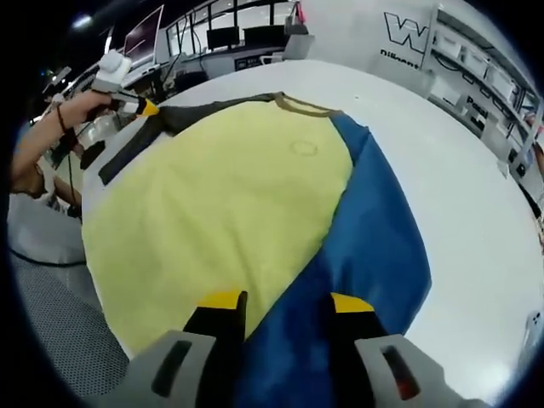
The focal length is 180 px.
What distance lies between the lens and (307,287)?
0.11 metres

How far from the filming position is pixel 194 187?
0.597 feet

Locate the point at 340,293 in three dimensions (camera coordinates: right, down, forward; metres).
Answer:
(0.046, 0.062, 0.106)

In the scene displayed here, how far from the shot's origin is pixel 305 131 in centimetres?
23.8

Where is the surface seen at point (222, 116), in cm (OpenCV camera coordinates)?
(-8.3, -14.6, 26.6)

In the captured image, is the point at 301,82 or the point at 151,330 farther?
the point at 301,82

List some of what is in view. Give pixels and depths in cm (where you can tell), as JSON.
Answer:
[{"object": "grey mesh seat", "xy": [51, 340]}, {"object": "dark sleeve", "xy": [196, 112], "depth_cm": 29.5}, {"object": "collar", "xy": [302, 106], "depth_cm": 29.6}]

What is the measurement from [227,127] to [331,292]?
0.834ft

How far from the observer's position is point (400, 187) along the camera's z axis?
164mm

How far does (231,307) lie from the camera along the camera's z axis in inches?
3.32

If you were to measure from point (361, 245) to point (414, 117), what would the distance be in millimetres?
459

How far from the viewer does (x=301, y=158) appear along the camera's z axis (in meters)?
0.20

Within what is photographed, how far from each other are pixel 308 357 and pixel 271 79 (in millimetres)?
587

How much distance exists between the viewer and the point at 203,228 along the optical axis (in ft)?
0.50

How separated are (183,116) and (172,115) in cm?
3.2

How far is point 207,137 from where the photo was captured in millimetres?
239

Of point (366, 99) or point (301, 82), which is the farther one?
point (301, 82)

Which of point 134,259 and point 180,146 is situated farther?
point 180,146
